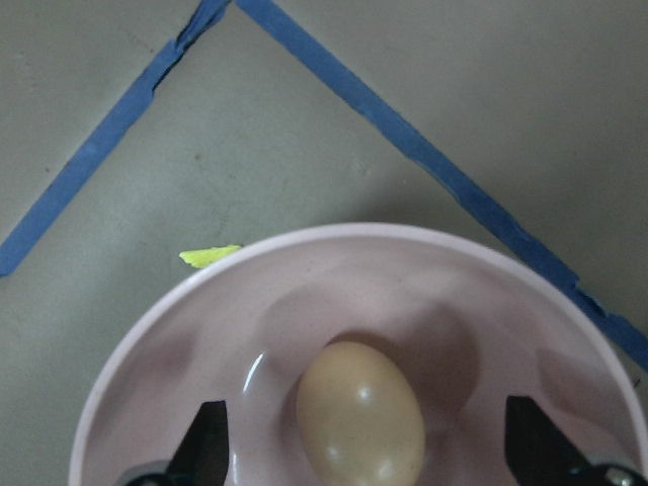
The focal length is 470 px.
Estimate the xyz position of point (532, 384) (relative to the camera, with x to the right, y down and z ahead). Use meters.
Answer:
(0.066, 0.045, 0.152)

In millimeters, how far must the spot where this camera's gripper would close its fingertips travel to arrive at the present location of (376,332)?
30

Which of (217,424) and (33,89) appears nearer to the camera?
(217,424)

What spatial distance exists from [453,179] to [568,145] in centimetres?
4.5

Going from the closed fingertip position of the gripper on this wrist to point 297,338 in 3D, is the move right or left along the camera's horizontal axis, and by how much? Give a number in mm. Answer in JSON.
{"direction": "left", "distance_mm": 23}

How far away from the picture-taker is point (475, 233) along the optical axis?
18.2 centimetres

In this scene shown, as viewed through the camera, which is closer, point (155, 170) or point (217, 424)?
point (217, 424)

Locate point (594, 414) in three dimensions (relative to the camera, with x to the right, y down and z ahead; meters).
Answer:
(0.074, 0.047, 0.130)

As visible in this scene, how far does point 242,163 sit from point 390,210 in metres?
0.059

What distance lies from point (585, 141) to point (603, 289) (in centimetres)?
5.8

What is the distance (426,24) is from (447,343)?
0.387 feet

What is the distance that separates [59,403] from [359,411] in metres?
0.123

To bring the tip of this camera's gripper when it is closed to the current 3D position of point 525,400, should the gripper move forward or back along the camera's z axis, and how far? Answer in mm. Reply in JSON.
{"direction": "back", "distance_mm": 20}

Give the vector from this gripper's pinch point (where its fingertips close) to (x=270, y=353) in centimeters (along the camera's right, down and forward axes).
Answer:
(-3.3, -1.7, 1.6)

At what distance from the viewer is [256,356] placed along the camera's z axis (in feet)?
0.573

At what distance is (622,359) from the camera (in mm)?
187

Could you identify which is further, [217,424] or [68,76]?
[68,76]

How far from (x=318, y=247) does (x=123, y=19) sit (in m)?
0.120

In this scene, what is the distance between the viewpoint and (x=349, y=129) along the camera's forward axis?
0.177m

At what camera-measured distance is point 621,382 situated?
11.5cm

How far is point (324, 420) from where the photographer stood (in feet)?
0.514

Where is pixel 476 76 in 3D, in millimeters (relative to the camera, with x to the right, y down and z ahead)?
(56, -63, 176)

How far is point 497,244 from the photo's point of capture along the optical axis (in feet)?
0.598

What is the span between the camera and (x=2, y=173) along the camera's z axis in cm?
17.9

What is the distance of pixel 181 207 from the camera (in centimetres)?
18.0
